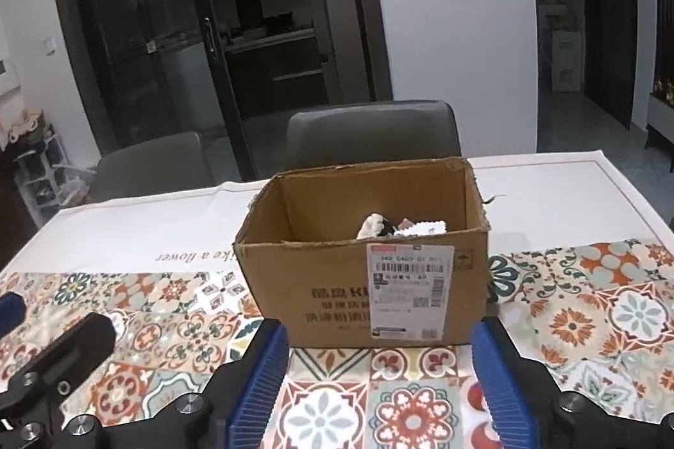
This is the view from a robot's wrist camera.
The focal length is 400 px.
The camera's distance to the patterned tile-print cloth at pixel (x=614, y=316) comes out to 0.392 metres.
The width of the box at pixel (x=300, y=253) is 0.225 metres.
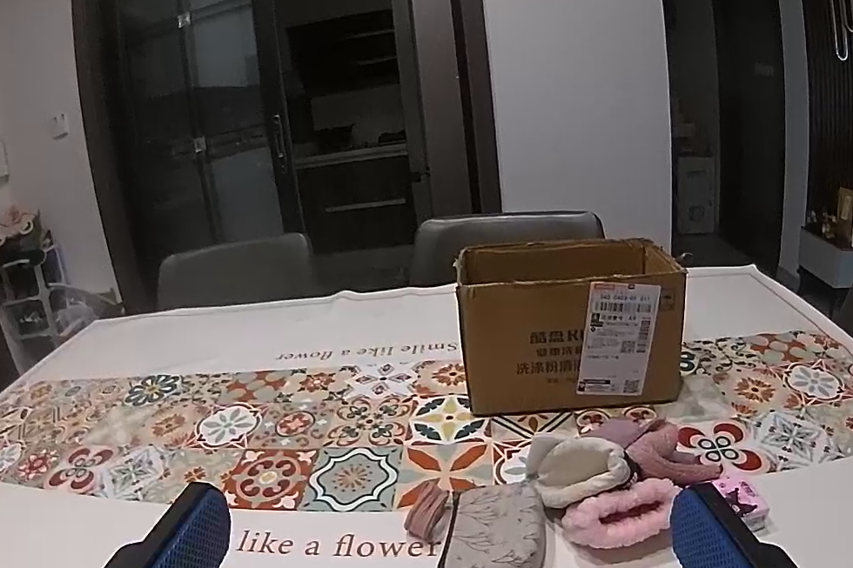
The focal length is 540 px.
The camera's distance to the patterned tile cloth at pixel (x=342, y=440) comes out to 0.564 metres.
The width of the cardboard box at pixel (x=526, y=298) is 0.228 metres.
